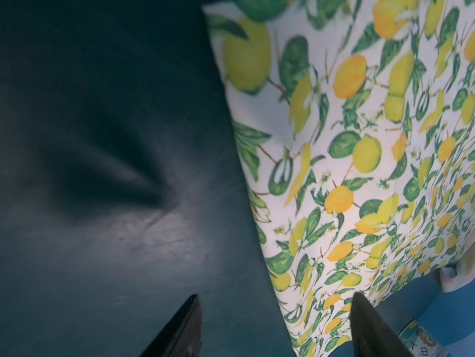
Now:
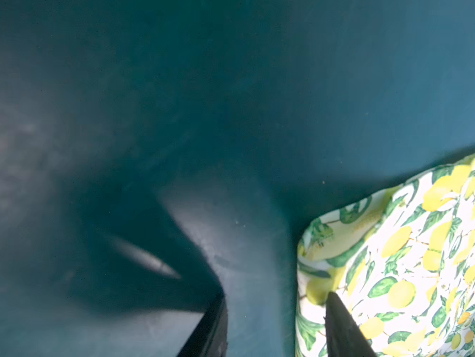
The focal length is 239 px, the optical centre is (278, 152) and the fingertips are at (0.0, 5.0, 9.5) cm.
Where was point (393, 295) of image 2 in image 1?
[358, 157]
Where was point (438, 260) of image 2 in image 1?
[401, 108]
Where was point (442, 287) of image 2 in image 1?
[412, 155]
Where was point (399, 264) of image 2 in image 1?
[360, 114]
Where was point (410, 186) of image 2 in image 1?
out of view
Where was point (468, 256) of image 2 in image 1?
[438, 124]
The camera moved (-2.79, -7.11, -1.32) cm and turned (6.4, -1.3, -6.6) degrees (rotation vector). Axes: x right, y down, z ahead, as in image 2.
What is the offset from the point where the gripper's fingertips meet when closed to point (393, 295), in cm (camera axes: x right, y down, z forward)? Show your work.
Same point in image 1: (358, 157)
Lens distortion: small, but non-square pixels can throw off triangulation
Depth ~ 15.6 cm
Right of the camera ~ 7.6 cm
Down from the camera ~ 8.7 cm
From the fingertips = (right, down, depth) - fingertips = (7.6, 8.7, 15.6) - (0.0, 5.0, 9.5) = (7.6, 3.7, 6.1) cm
Would closing now pinch that exact spot? no
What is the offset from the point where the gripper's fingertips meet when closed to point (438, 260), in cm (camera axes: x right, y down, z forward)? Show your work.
Same point in image 1: (401, 108)
Lens distortion: small, but non-square pixels can throw off triangulation
Depth ~ 16.7 cm
Right of the camera ~ 11.3 cm
Down from the camera ~ 7.1 cm
From the fingertips = (right, down, depth) - fingertips = (11.3, 7.1, 16.7) - (0.0, 5.0, 9.5) = (11.3, 2.1, 7.2) cm
Would closing now pinch that exact spot? no
